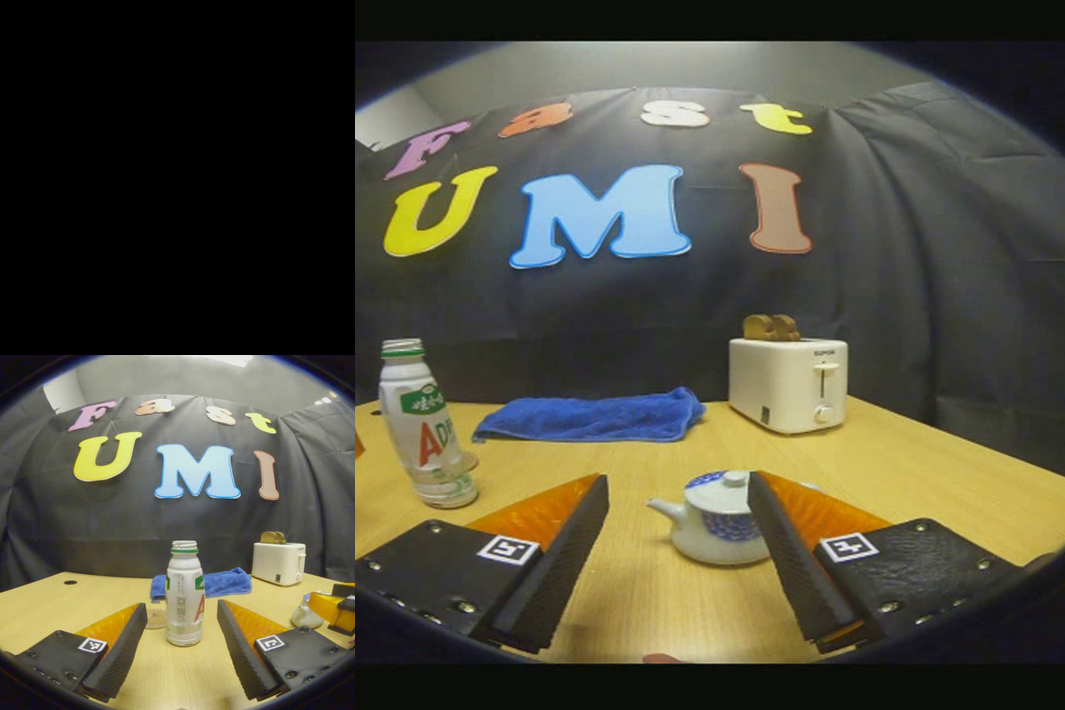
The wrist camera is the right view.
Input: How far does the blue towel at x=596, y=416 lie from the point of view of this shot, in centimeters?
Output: 46.0
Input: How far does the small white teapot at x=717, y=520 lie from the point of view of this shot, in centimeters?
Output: 16.1
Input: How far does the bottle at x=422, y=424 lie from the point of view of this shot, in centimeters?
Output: 17.3
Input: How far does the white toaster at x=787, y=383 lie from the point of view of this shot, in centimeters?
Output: 43.6
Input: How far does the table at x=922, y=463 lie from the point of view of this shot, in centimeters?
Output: 29.9
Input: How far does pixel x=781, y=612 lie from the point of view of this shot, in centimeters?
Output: 12.2
